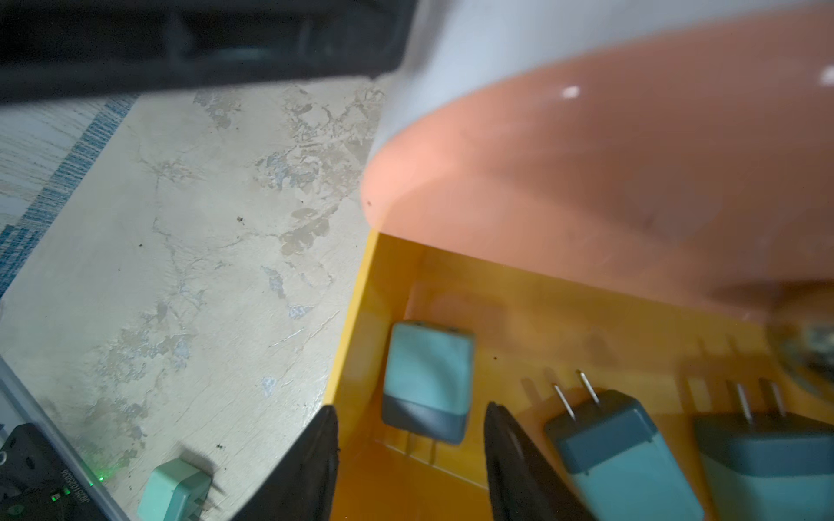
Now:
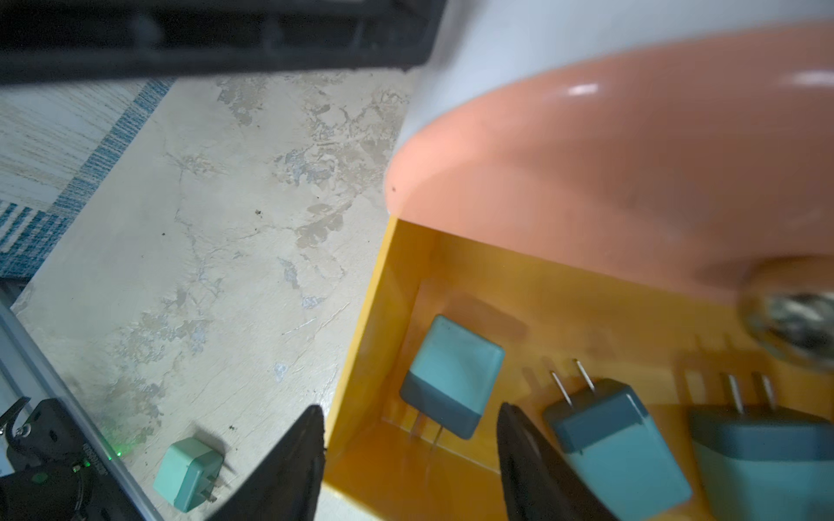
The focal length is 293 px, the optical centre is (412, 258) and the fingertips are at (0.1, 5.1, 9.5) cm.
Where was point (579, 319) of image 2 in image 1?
[577, 326]
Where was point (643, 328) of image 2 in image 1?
[644, 333]
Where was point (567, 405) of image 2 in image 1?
[570, 419]
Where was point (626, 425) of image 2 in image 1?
[634, 443]
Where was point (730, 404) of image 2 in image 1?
[738, 413]
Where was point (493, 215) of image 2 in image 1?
[483, 231]
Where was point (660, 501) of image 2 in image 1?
out of view
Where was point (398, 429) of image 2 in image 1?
[391, 450]
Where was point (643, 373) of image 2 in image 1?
[645, 381]
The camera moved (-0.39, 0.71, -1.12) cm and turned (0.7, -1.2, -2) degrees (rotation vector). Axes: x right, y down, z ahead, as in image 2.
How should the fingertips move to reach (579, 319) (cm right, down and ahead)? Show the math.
In image 1: (577, 326)
Lens distortion: small
Without the rotation = (577, 326) rotated by (-0.7, 1.2, 2) degrees = (583, 337)
Parallax in y = 337 - 319 = 18 px
Pixels from centre = 337 - 258 = 79 px
Depth = (focal length * move down - pixels from centre * move ahead) / parallax = (293 * 0.71 - 79 * (-1.12)) / 18 = (208.03 - (-88.48)) / 18 = 296.51 / 18 = 16.5 cm
Right of the camera ≈ 9.5 cm
Down from the camera ≈ 3.2 cm
From the fingertips = (right, down, depth) - fingertips = (9.5, 3.2, 16.5) - (0.1, 5.1, 9.5) = (9.4, -1.9, 7.0) cm
Between the fingers? no
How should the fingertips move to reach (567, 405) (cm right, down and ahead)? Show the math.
In image 1: (570, 419)
Lens distortion: small
Without the rotation = (570, 419) rotated by (-0.7, 1.2, 2) degrees = (573, 431)
Parallax in y = 431 - 405 = 26 px
Pixels from centre = 431 - 258 = 173 px
Depth = (focal length * move down - pixels from centre * move ahead) / parallax = (293 * 0.71 - 173 * (-1.12)) / 26 = (208.03 - (-193.76)) / 26 = 401.79 / 26 = 15.5 cm
Right of the camera ≈ 8.2 cm
Down from the camera ≈ 7.3 cm
From the fingertips = (right, down, depth) - fingertips = (8.2, 7.3, 15.5) - (0.1, 5.1, 9.5) = (8.1, 2.2, 6.0) cm
Between the fingers? no
